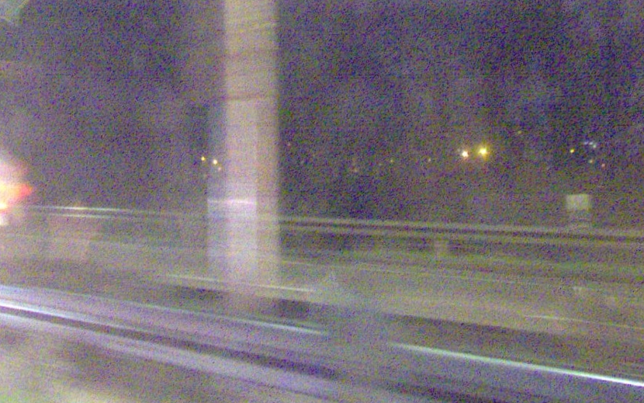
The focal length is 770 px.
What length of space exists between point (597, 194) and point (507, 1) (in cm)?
2022

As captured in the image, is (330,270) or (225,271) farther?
(330,270)

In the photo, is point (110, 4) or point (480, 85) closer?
point (480, 85)

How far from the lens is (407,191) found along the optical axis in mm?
19071

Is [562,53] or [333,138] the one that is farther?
[562,53]

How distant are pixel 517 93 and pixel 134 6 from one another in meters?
32.0

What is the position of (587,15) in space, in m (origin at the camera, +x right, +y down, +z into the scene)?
(15.19, -10.48, 46.33)

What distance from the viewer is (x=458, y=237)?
14.1 metres

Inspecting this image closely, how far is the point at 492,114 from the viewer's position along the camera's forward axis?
1967 cm

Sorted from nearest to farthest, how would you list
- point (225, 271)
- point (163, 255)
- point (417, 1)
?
point (225, 271) < point (163, 255) < point (417, 1)

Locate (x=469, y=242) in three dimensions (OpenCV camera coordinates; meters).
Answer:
(2.53, 0.68, 14.03)

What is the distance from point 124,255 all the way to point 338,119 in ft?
23.3

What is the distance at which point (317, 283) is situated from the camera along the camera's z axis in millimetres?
11970

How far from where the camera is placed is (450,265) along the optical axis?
13.6 meters

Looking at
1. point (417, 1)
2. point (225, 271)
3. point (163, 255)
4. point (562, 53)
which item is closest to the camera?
point (225, 271)

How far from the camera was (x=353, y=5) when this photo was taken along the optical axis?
111 ft

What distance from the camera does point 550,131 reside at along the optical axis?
1368 inches

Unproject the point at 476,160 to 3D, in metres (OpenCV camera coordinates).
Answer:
(3.80, -1.01, 19.80)

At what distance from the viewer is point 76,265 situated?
1406cm

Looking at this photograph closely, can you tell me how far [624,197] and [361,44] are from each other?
76.6ft

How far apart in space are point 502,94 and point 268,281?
9.96m

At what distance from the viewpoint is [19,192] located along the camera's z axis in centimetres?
1179

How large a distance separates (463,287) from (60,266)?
6994 millimetres
